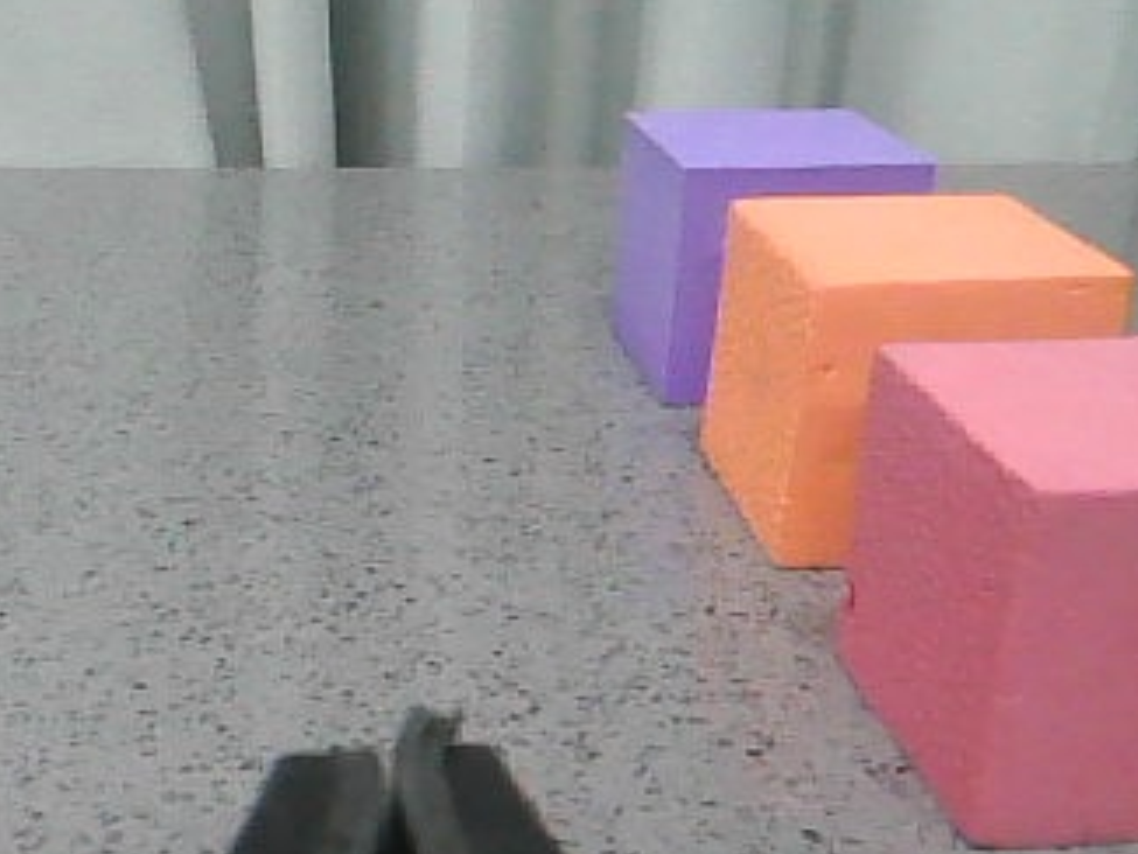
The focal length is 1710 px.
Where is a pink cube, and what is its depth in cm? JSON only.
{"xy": [1129, 568], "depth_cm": 23.9}
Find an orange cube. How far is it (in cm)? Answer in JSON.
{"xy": [835, 278], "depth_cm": 32.0}
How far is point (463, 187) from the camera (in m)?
0.609
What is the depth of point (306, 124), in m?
0.641
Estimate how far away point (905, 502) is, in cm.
27.5
